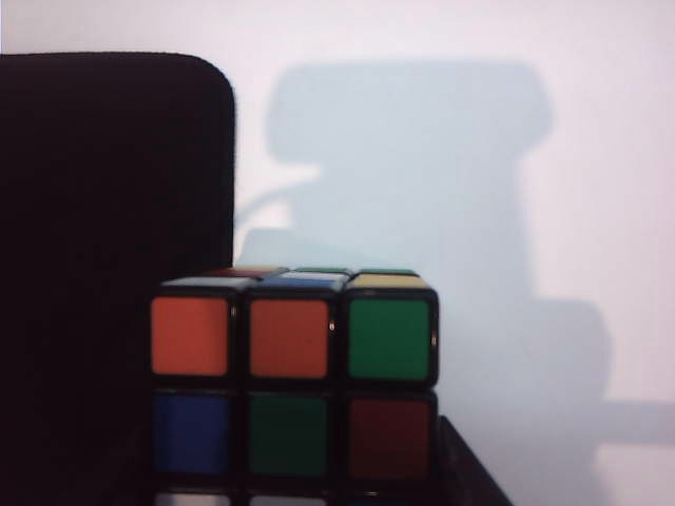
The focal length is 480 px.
Measured from the camera, point (654, 28) is 141 mm away.
Of point (368, 254) and point (371, 292), the more distant from the viewpoint is point (368, 254).
In this image, the depth of point (229, 196) is roughly 149 mm.
A string stretched from point (368, 254) to point (178, 382) would measure 72 mm.
Of point (592, 299) and point (178, 382), the more remote from the camera is point (592, 299).
Point (461, 43) is at a depth of 145 mm.
The distance of point (371, 292) from point (654, 28) is about 123 mm.
